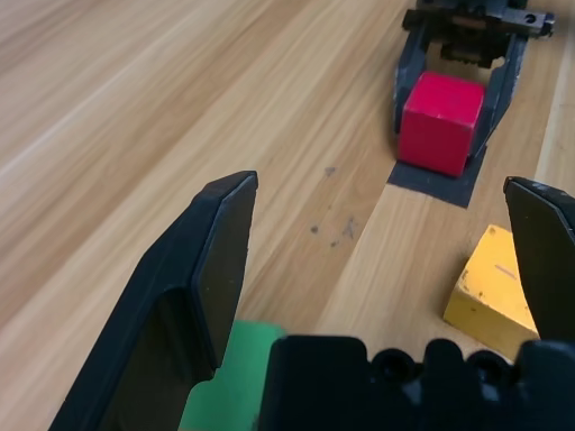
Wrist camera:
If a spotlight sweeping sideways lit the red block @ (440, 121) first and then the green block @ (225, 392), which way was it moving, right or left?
left
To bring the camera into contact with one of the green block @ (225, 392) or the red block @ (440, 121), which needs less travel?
the green block
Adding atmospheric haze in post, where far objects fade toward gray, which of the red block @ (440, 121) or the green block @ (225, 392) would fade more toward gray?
the red block
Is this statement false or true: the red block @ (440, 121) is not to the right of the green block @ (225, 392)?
false
